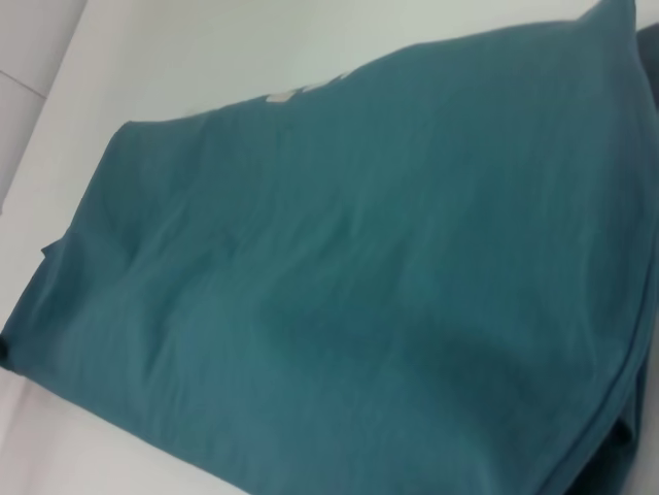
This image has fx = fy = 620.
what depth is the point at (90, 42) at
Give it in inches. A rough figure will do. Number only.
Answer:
37
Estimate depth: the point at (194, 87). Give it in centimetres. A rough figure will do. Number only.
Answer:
58
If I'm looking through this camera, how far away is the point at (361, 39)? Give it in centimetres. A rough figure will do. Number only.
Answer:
41
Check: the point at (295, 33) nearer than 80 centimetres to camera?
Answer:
yes
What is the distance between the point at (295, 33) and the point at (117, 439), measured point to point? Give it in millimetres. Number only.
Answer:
317
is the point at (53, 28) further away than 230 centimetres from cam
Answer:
no
